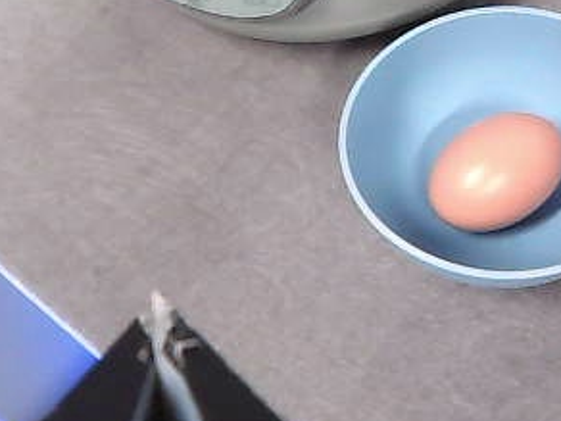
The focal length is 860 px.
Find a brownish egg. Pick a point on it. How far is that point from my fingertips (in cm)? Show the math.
Where the fingertips would meet: at (160, 337), depth ≈ 13.4 cm
Brownish egg: at (498, 170), depth ≈ 35.0 cm
Forward = object depth - fingertip depth = 35.0 - 13.4 = 21.6 cm
Right of the fingertips ≈ 13.6 cm
Down from the fingertips ≈ -2.6 cm
Total distance = sqrt(forward^2 + right^2 + down^2) = sqrt(21.6^2 + 13.6^2 + (-2.6)^2) = 25.7 cm
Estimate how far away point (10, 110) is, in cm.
48.0
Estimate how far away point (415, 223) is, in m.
0.369
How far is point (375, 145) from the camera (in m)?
0.372
